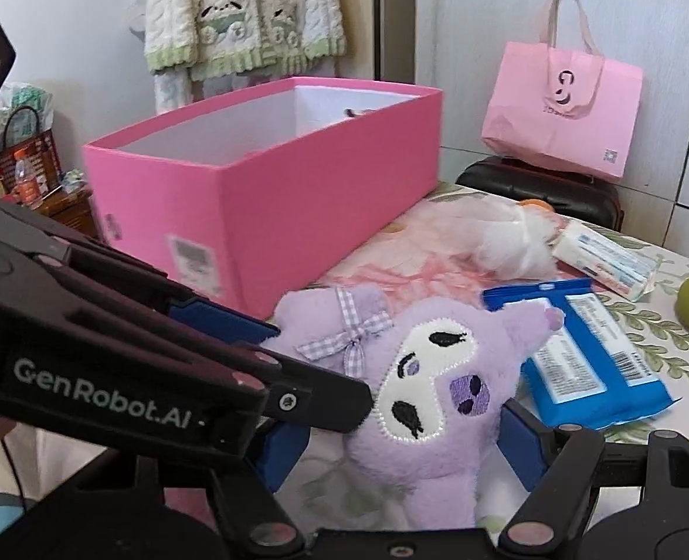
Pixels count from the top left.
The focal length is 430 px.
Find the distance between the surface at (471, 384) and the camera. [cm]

13.2 centimetres

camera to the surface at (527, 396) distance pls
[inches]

8.5 inches

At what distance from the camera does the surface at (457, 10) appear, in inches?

35.0 inches

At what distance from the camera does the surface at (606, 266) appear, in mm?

286 millimetres

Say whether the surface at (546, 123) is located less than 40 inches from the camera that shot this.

yes

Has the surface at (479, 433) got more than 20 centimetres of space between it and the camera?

no

